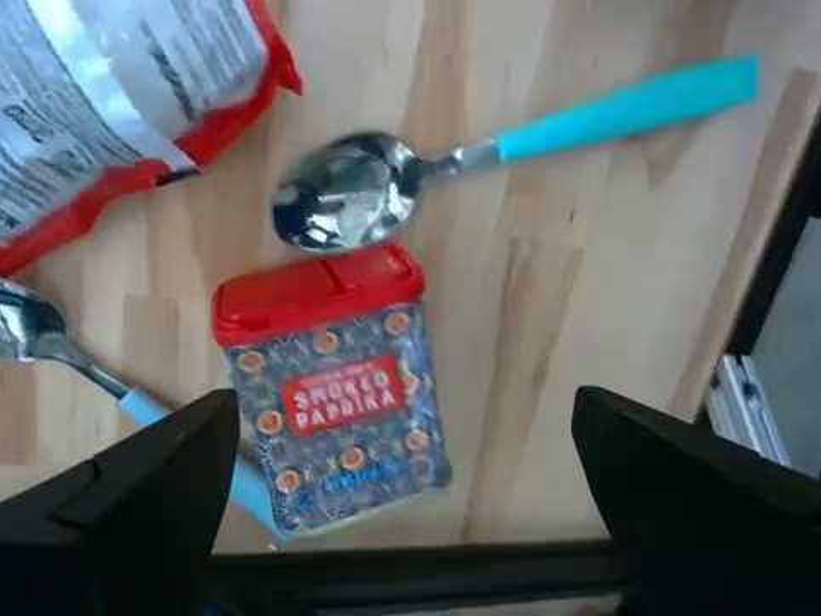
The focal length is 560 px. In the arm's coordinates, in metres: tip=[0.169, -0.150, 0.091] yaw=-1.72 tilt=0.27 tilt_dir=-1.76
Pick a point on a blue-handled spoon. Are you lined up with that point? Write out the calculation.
Blue-handled spoon: at (491, 146)
Going straight down, the gripper lands at: (341, 313)
Gap right in the picture ~ 0.064 m
Gap up in the picture ~ 0.043 m
Picture right, in the arm's axes = (cos(yaw), sin(yaw)) = (cos(-1.72), sin(-1.72)) = (-0.149, -0.989)
Picture up, in the arm's axes = (-sin(yaw), cos(yaw)) = (0.989, -0.149)
Move = gap right * picture right + gap up * picture up = 0.064 * (-0.149, -0.989) + 0.043 * (0.989, -0.149) = (0.033, -0.070) m
New position = tip + move = (0.169, -0.150) + (0.033, -0.070) = (0.202, -0.220) m
Length of the move = sqrt(0.033**2 + (-0.070)**2) = 0.077 m
Lined up (within 0.02 m)? 0.077 >= 0.02, so no
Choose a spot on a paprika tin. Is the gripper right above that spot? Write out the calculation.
Paprika tin: at (336, 392)
Going straight down, the gripper lands at: (341, 313)
Gap right in the picture ~ -0.002 m
Gap up in the picture ~ -0.025 m
Picture right, in the arm's axes = (cos(yaw), sin(yaw)) = (cos(-1.72), sin(-1.72)) = (-0.149, -0.989)
Picture up, in the arm's axes = (-sin(yaw), cos(yaw)) = (0.989, -0.149)
Move = gap right * picture right + gap up * picture up = -0.002 * (-0.149, -0.989) + (-0.025) * (0.989, -0.149) = (-0.024, 0.006) m
New position = tip + move = (0.169, -0.150) + (-0.024, 0.006) = (0.145, -0.144) m
Length of the move = sqrt((-0.024)**2 + 0.006**2) = 0.025 m
Lined up (within 0.02 m)? 0.025 >= 0.02, so no
